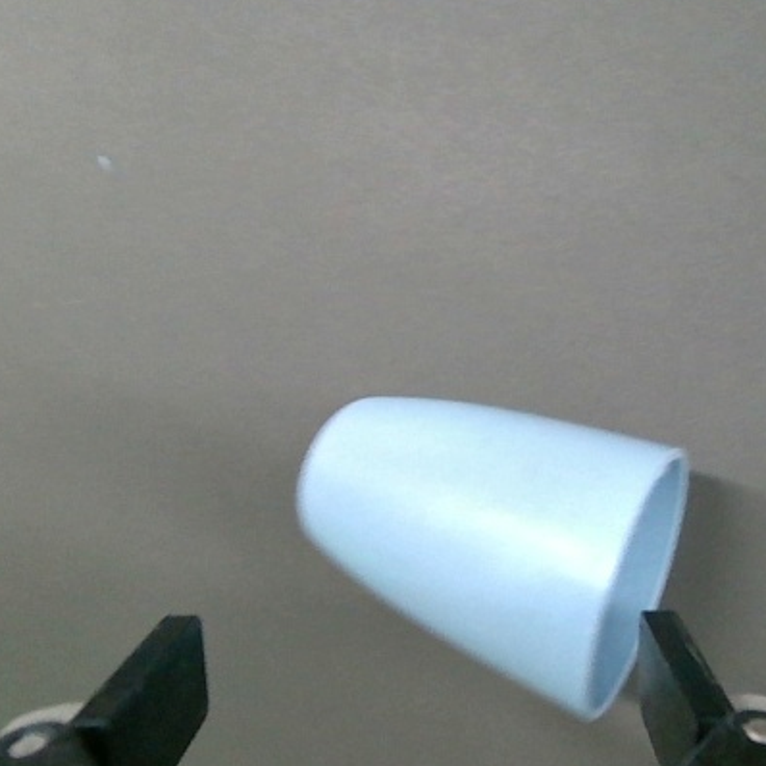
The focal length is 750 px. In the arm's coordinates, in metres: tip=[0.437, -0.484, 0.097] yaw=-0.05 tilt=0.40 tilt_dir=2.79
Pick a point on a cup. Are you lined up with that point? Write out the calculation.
Cup: pixel (485, 555)
Where the gripper would land: (478, 621)
Offset right in the image ≈ 0.003 m
Offset up in the image ≈ 0.018 m
Image right, in the arm's axes = (cos(yaw), sin(yaw)) = (cos(-0.05), sin(-0.05)) = (0.999, -0.050)
Image up, in the arm's axes = (-sin(yaw), cos(yaw)) = (0.050, 0.999)
Move = offset right × image right + offset up × image up = 0.003 × (0.999, -0.050) + 0.018 × (0.050, 0.999) = (0.004, 0.018) m
Target = tip + move = (0.437, -0.484) + (0.004, 0.018) = (0.441, -0.466) m
Length of the move = √(0.004² + 0.018²) = 0.018 m
Lined up (within 0.02 m)? 0.018 < 0.02, so yes
